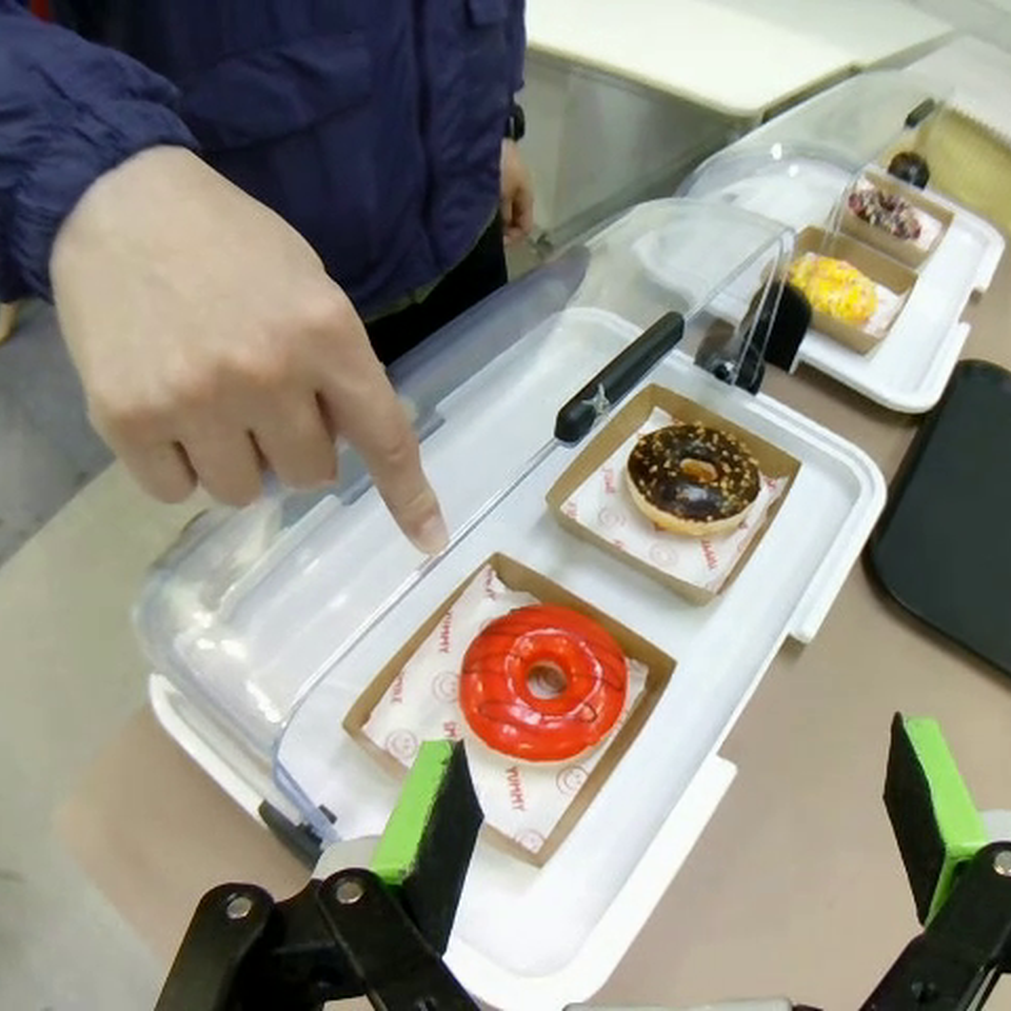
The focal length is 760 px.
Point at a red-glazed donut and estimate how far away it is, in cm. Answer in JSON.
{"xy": [544, 637], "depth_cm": 41.5}
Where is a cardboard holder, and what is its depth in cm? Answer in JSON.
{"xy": [517, 573], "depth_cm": 45.5}
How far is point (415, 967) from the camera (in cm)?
7.8
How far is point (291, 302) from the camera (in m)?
0.21
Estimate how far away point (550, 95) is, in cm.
128.5
